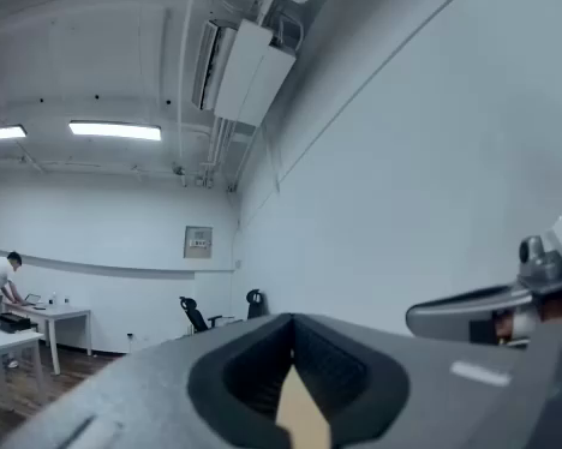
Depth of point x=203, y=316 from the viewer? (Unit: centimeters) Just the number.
242.4
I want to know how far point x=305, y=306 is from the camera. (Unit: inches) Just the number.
44.7
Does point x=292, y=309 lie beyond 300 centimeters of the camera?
no
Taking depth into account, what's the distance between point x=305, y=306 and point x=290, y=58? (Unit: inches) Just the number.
72.4
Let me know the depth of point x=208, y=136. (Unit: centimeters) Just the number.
213.5
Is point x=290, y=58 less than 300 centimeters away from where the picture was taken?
yes
